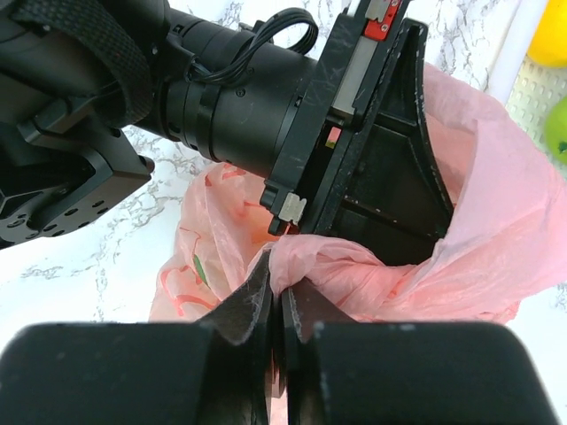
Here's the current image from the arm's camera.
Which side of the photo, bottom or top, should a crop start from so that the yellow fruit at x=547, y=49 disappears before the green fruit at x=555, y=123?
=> top
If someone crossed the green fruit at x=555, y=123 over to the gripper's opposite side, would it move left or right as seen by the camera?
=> left
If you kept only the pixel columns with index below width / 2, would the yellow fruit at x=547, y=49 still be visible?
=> no
